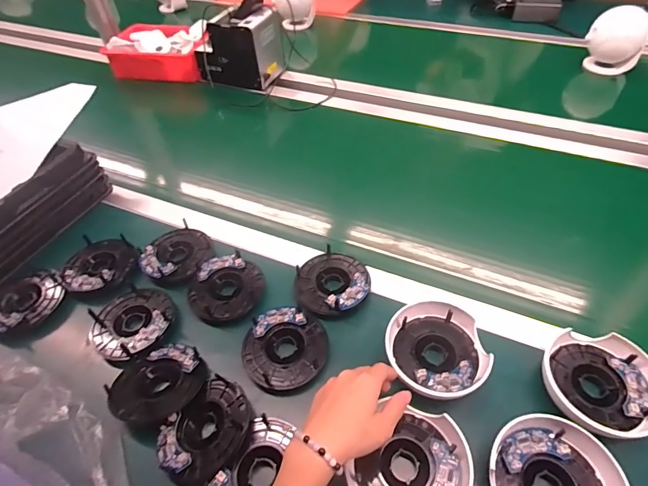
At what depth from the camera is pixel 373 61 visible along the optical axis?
5.471 ft

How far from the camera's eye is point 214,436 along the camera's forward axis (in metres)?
0.409

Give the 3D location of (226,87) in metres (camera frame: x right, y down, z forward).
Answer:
(-0.233, -0.371, 0.945)

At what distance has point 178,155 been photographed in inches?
51.12

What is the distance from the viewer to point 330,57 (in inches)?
63.22

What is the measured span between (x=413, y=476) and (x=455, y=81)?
4.983 feet

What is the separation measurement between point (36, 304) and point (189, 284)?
203 millimetres

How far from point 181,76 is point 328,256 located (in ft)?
2.398

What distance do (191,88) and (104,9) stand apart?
0.353 m

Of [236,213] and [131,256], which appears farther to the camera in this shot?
[236,213]

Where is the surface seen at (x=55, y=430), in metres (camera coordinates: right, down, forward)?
(-0.275, 0.192, 0.408)

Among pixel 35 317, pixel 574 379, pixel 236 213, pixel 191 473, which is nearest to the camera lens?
pixel 191 473

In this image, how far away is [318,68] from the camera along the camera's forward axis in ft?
5.287

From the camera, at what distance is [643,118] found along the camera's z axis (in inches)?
52.26

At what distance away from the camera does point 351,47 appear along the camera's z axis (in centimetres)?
160.3

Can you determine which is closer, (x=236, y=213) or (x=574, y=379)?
(x=574, y=379)

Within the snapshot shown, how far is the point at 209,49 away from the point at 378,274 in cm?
73.6

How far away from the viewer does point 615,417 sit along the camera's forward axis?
40.5 cm

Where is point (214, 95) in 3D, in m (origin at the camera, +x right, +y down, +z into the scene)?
(-0.279, -0.380, 1.014)

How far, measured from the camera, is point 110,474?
0.400 metres

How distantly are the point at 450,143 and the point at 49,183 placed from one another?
132.7cm

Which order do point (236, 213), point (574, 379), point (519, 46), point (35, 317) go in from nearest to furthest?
point (574, 379) < point (35, 317) < point (236, 213) < point (519, 46)

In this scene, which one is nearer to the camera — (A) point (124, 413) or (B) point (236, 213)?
(A) point (124, 413)
